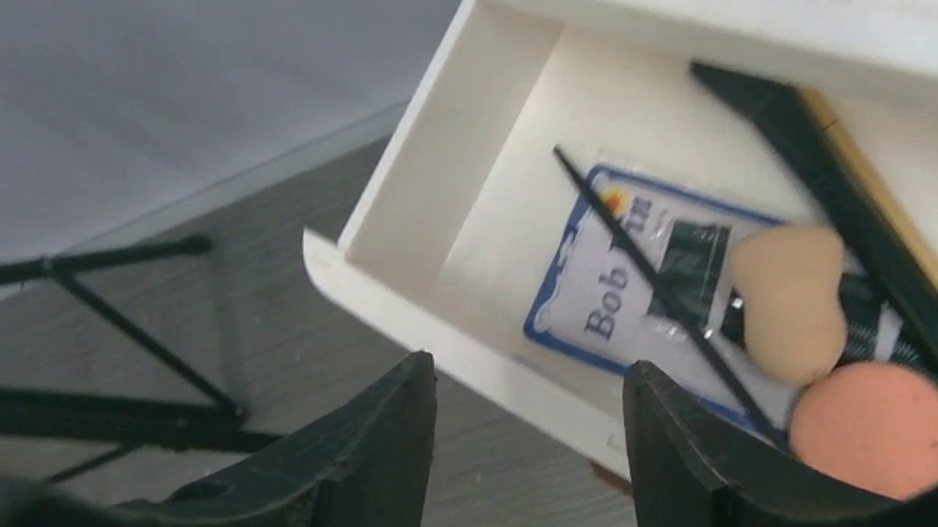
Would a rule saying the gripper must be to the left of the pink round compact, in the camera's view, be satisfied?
Yes
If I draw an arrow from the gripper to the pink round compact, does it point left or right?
Right
